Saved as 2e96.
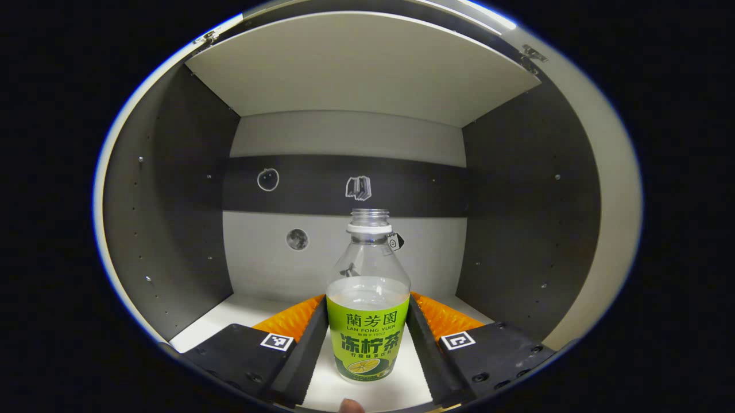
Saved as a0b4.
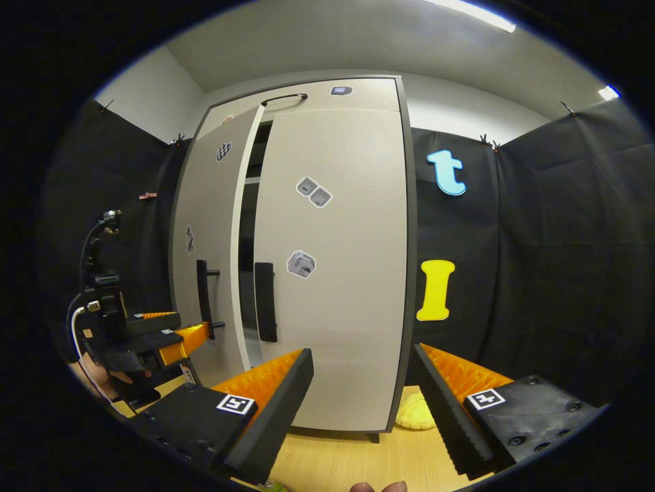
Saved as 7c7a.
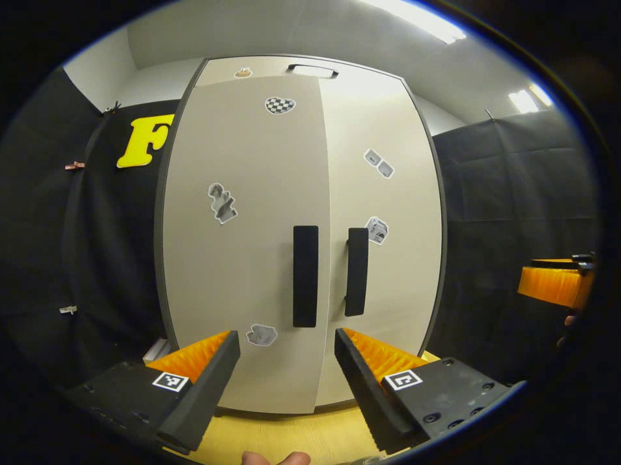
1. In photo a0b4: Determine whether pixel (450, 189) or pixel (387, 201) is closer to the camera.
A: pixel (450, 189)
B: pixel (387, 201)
B
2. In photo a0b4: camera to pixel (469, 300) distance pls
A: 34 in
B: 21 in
A
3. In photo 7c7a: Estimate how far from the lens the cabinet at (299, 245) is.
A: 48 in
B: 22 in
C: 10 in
C
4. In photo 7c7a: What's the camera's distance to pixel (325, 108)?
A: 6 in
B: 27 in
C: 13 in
C
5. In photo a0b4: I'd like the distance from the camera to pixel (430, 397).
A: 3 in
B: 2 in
A
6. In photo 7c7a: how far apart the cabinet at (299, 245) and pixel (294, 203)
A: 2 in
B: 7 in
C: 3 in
C
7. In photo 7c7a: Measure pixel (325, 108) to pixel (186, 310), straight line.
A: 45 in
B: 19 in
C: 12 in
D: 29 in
B
